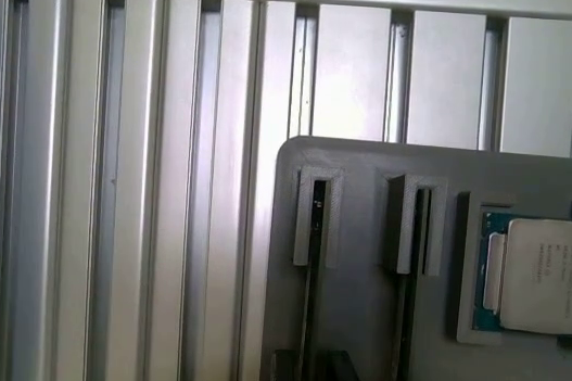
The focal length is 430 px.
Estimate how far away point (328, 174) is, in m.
0.149
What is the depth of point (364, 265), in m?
0.171
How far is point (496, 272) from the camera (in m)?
0.158
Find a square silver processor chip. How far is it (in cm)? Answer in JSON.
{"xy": [553, 281], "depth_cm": 15.7}
